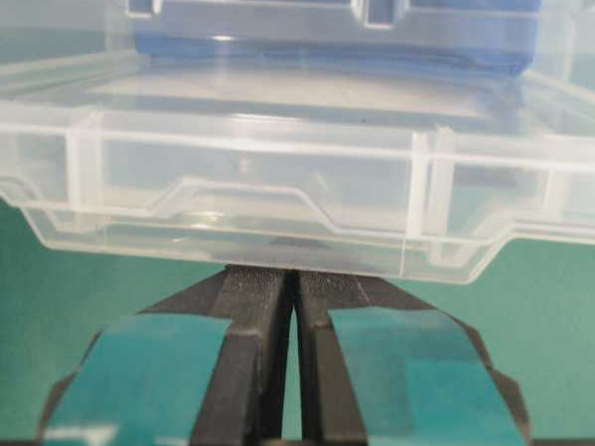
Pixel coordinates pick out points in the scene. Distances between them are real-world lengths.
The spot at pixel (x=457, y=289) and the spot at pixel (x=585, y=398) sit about 83 mm from each other.
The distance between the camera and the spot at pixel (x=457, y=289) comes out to 299 mm.
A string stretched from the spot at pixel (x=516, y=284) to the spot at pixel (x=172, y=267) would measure 165 mm.
